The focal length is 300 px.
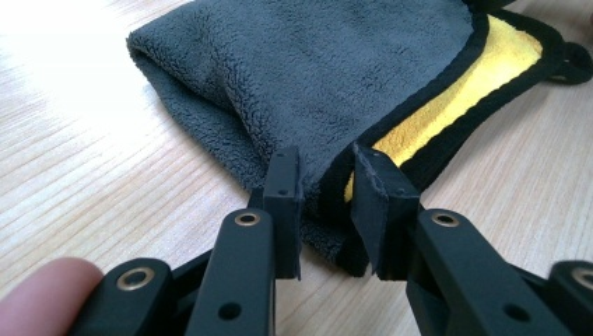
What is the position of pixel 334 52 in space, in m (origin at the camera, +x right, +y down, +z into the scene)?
(0.019, -0.057, 0.150)

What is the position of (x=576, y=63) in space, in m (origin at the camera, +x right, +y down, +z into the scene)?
(0.172, -0.064, 0.185)

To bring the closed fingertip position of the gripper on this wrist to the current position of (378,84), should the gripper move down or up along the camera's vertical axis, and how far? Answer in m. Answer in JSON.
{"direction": "up", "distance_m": 0.040}

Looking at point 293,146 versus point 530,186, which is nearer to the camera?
point 293,146

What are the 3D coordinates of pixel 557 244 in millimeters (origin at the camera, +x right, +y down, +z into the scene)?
(109, 32, 126)

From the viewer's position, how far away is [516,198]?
13.7 centimetres

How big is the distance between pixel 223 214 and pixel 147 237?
0.030m

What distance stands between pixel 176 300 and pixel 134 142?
103 millimetres

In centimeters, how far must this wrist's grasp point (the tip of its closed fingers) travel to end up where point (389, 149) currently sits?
2.6

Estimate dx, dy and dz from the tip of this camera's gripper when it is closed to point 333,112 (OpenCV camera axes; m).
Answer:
(0.005, -0.025, 0.012)

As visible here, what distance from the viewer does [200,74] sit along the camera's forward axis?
0.423ft

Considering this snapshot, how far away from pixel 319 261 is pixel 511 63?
0.500ft

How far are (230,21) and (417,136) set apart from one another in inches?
3.75

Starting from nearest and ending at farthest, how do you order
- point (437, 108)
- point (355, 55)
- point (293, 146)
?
1. point (293, 146)
2. point (437, 108)
3. point (355, 55)

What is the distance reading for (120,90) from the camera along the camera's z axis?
0.161 meters

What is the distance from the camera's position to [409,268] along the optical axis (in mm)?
75

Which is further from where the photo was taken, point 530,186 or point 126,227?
point 530,186

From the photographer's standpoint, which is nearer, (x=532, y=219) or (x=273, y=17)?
(x=532, y=219)

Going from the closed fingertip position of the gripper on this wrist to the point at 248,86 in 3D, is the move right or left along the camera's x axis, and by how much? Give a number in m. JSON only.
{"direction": "left", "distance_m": 0.028}

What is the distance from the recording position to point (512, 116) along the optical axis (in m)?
0.167

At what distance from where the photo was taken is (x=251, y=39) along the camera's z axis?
13.4 cm

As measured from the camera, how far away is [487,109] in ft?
0.440

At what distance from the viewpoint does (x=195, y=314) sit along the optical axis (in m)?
0.048

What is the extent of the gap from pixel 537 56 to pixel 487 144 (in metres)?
0.064

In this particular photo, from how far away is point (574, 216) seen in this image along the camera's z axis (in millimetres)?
134

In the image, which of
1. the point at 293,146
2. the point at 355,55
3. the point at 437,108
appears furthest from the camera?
the point at 355,55

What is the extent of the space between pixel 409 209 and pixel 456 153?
8.7 centimetres
